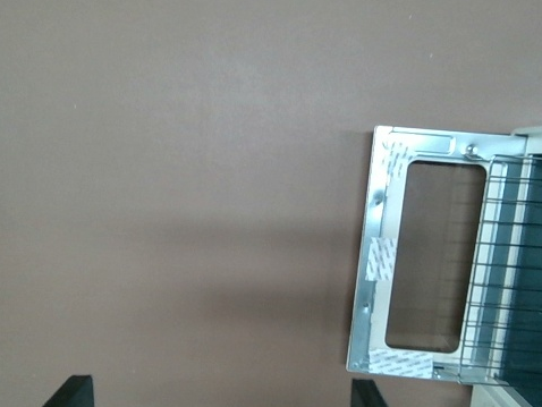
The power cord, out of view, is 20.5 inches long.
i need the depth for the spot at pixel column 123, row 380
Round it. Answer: Approximately 0.55 meters.
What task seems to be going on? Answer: Possibly opening or closing a small oven
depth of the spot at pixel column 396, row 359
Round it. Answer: Approximately 0.52 meters.
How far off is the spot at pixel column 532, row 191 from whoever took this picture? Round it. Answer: Approximately 0.49 meters.
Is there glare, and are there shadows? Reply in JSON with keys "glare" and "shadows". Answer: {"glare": true, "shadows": true}
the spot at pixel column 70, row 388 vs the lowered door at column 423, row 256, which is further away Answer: The lowered door at column 423, row 256.
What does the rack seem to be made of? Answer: The rack seems to be made of thin metal wire.
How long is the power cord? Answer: 20.5 inches
